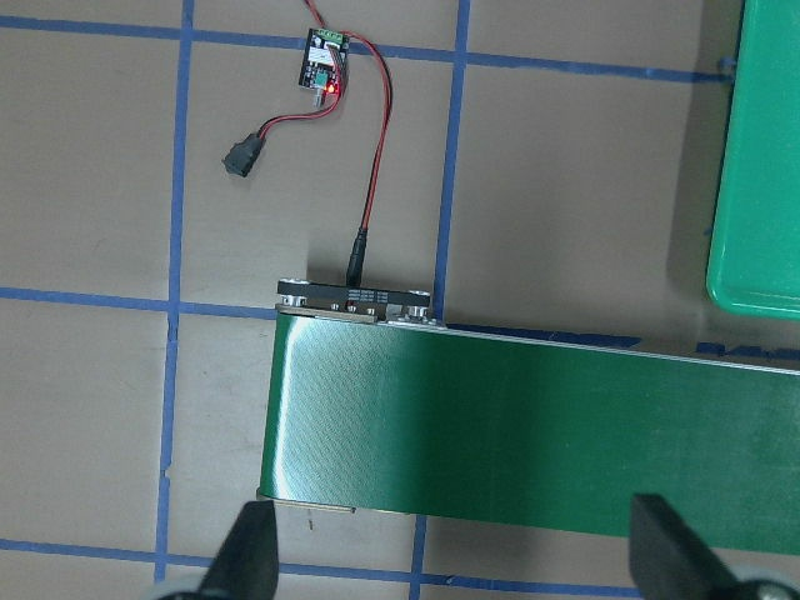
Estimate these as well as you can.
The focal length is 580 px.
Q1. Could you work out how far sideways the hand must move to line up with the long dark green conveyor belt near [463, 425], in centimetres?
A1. 3.2 cm right, approximately.

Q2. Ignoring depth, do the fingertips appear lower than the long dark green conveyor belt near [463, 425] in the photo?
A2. Yes.

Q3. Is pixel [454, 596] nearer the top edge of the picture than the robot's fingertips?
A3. No.

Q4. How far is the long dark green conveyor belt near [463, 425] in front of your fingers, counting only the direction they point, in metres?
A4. The long dark green conveyor belt near [463, 425] is 0.292 m ahead.

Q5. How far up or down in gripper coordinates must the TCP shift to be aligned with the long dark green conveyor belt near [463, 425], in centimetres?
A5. The gripper's vertical error to the long dark green conveyor belt near [463, 425], expressed in its own frame, is 7.4 cm down.

